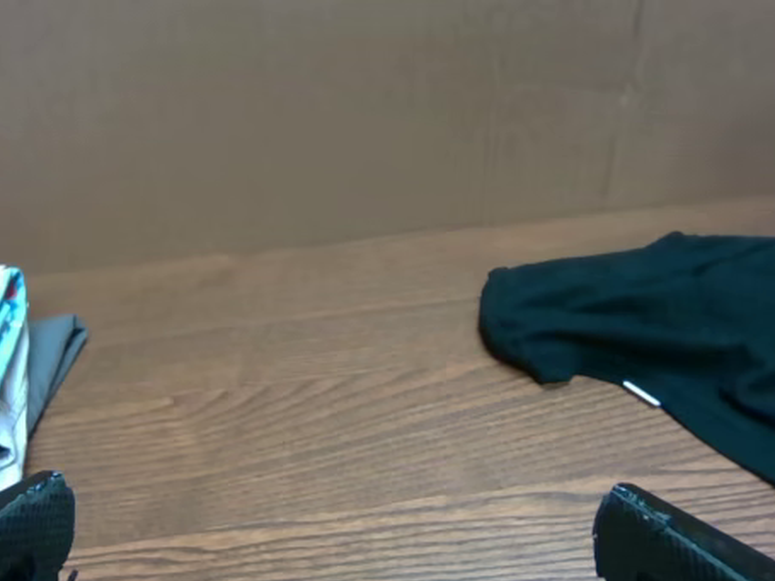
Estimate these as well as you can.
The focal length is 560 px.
- Estimate the straight-line distance from the gripper tips to the dark fabric at column 58, row 333.
A. 41.0 cm
B. 26.3 cm
- A.
- Is the black cloth at column 729, row 321 still farther away than 62 cm along the line the tool tip is pointing?
A. Yes
B. No
- B.
- Tell me whether the black cloth at column 729, row 321 sits left of the fingers.
A. No
B. Yes
- A.
